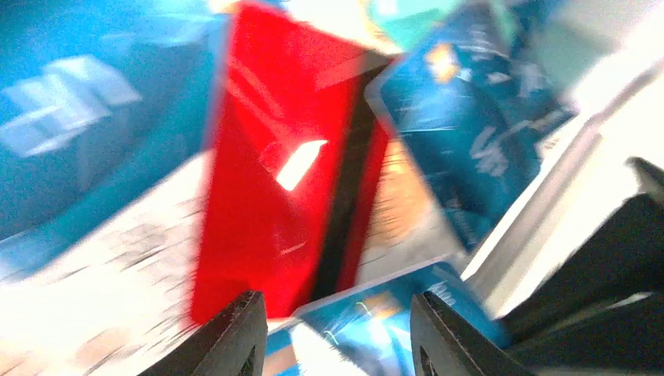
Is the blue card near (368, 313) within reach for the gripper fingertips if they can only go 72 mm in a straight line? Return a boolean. True
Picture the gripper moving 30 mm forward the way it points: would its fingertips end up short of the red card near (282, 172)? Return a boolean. False
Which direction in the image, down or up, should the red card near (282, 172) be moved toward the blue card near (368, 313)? Down.
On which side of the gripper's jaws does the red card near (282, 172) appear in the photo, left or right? Left.
